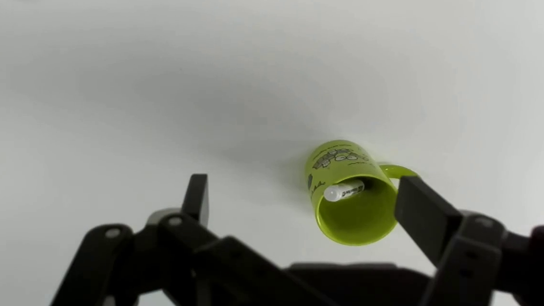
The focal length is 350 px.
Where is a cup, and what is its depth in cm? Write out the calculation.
Pixel: (355, 219)
Opposite edges: (329, 238), (369, 155)
Apparent span = √((369 - 329)² + (238 - 155)²) = 92 px
True span ≈ 10.0 cm
Distance = focal length · true span / apparent span = 350 · 10.0 / 92 = 38.0 cm
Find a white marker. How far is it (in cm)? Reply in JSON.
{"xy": [344, 190], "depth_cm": 33.8}
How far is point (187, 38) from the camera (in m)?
0.392
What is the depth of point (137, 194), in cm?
46.9
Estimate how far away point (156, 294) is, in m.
0.536
